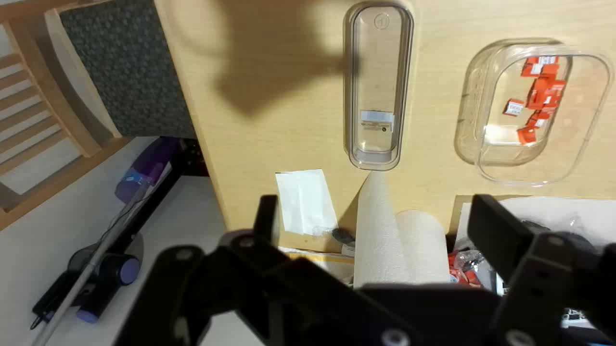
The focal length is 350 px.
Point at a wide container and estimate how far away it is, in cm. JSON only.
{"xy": [512, 83], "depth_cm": 50.5}
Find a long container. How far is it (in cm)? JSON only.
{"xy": [380, 81], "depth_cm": 54.6}
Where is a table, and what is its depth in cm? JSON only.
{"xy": [308, 140], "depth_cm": 63.4}
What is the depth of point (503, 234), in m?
0.13
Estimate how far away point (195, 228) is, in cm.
182.1
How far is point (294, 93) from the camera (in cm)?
58.8
